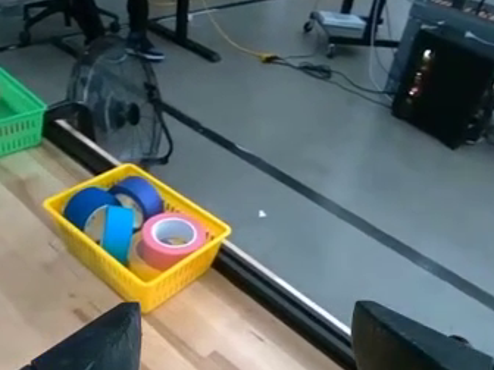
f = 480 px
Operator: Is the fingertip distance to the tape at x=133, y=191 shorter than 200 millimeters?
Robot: Nope
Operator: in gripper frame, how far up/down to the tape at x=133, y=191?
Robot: The TCP, moving up or down in gripper coordinates to center on the tape at x=133, y=191, needs to go 70 millimeters down.
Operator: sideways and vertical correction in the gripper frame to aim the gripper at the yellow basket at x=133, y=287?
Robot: It's 77 millimeters to the left and 128 millimeters down in the gripper's frame.
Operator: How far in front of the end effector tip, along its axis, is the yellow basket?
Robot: I'd say 275 millimeters.
